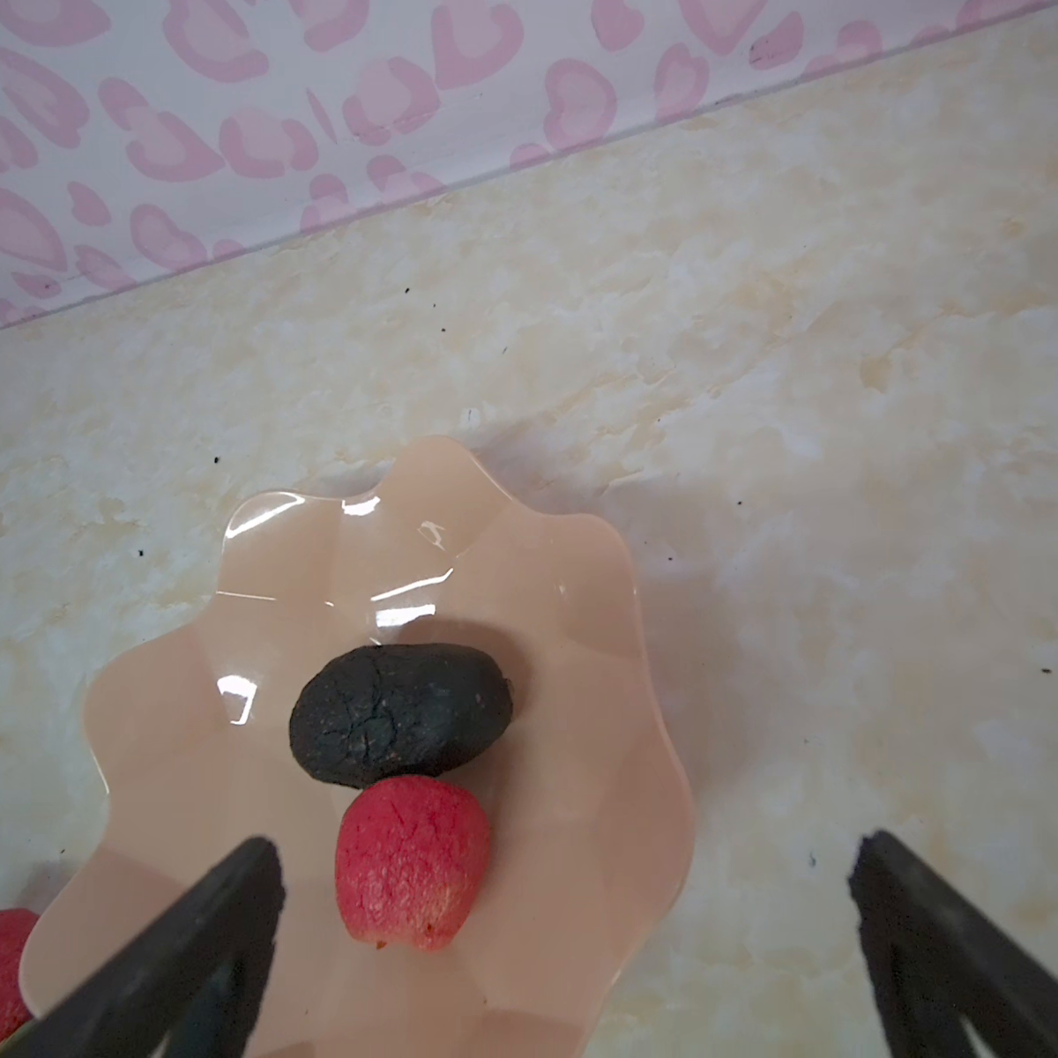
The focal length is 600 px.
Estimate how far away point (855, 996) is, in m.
0.201
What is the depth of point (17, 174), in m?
0.482
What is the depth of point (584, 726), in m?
0.236
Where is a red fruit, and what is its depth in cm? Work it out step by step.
Position in the image: (417, 828)
Endpoints: (336, 855), (485, 869)
Span in the image = sqrt((485 - 336)^2 + (869 - 855)^2) = 150 px
Physical span: about 5.3 cm
Depth = focal length * physical span / span in the image = 600 * 5.3 / 150 = 21.2 cm
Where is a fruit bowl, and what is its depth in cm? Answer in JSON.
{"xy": [428, 560], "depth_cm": 28.6}
